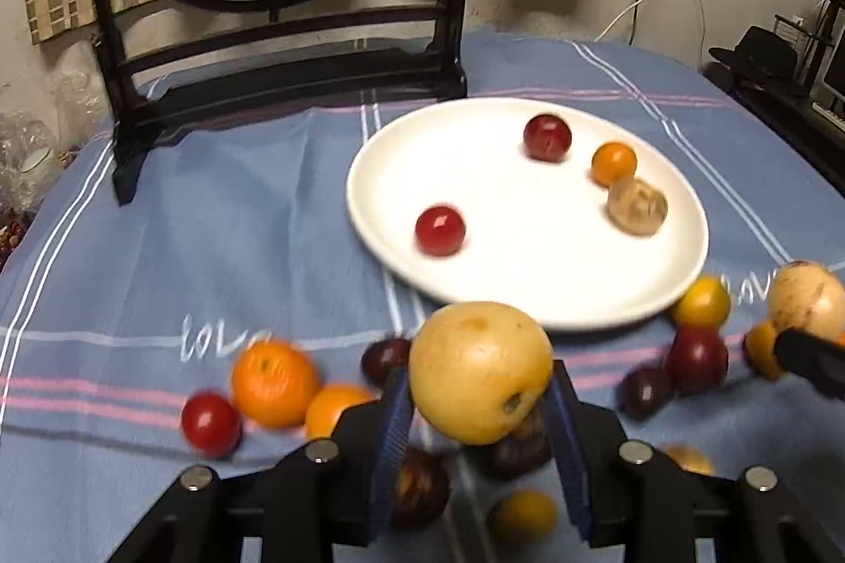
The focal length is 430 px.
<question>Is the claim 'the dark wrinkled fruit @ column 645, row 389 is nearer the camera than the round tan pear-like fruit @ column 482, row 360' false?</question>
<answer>Yes.</answer>
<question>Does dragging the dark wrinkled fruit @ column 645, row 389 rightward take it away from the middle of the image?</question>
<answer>Yes.</answer>
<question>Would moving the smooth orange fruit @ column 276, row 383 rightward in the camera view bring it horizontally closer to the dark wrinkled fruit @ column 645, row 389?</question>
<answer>Yes.</answer>
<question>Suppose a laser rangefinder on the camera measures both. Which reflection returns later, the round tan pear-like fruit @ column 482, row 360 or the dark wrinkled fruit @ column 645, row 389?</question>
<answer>The dark wrinkled fruit.</answer>
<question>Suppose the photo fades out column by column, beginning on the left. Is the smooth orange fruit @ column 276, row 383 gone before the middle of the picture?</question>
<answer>Yes.</answer>
